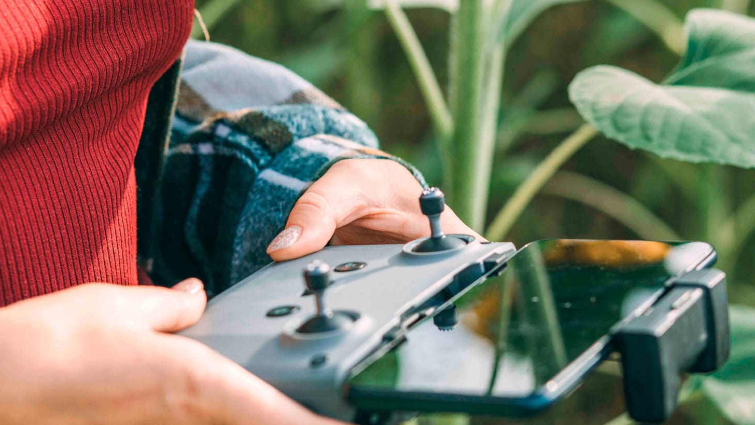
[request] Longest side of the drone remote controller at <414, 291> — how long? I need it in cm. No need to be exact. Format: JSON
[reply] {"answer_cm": 18}
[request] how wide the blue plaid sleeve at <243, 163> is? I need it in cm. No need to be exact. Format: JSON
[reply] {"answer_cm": 13}
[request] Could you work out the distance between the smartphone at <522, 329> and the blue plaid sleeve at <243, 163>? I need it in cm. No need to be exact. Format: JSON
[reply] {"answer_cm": 22}
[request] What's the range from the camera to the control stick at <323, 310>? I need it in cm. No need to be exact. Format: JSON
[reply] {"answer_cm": 45}
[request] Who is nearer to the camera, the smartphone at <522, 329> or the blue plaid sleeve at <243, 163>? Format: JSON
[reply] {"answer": "smartphone"}
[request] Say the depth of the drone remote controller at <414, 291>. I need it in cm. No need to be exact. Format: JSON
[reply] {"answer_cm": 48}
